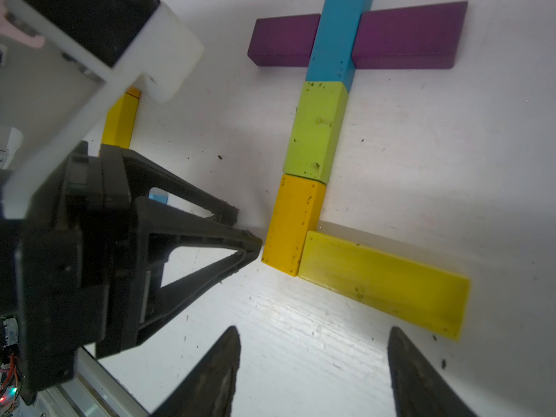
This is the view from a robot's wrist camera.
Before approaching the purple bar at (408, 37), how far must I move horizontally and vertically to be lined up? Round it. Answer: 6 centimeters to the right, 11 centimeters up
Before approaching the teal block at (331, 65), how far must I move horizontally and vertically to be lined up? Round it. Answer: 1 centimeter to the right, 10 centimeters up
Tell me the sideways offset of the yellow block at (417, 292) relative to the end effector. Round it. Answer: 6 centimeters to the right
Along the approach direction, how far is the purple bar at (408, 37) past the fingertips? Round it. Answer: 10 centimeters
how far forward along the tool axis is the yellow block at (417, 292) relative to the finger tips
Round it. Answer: 3 centimeters
